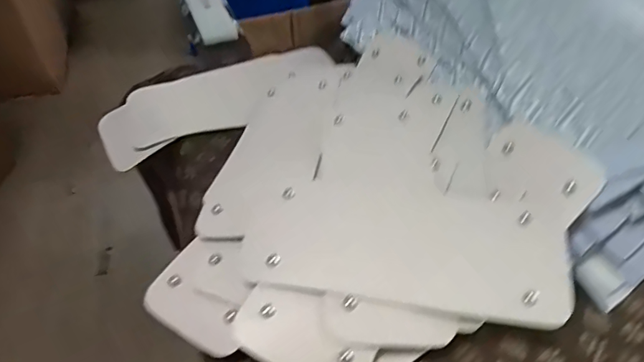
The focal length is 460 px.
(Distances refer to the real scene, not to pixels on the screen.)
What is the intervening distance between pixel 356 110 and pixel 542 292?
290 mm

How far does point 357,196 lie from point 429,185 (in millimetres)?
82

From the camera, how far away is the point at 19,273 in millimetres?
1486

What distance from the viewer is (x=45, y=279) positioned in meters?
1.511

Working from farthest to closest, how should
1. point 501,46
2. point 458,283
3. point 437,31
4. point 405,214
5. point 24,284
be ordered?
point 24,284 → point 437,31 → point 501,46 → point 405,214 → point 458,283

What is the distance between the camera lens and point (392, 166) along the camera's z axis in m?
0.511

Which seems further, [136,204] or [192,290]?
[136,204]

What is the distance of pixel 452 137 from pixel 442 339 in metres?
0.232

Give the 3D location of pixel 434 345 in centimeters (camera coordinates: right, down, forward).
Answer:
(9.9, 14.5, 40.9)

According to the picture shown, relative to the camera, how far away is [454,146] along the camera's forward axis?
1.721ft

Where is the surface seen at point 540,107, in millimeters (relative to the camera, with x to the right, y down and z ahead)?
(235, -79, 499)

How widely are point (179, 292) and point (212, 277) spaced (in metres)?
0.038

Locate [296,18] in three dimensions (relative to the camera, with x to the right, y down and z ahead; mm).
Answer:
(-75, -484, 1384)

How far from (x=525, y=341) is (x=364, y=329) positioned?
0.160 m

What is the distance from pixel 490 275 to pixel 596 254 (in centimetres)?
13.1

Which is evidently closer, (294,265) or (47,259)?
(294,265)

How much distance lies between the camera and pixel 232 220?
48.3 centimetres

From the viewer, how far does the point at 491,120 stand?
534 millimetres

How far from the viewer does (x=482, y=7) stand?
2.023ft

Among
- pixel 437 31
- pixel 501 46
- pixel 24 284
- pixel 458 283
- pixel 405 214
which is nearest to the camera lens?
pixel 458 283

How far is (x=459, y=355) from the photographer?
0.426 meters

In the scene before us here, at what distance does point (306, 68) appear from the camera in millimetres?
679
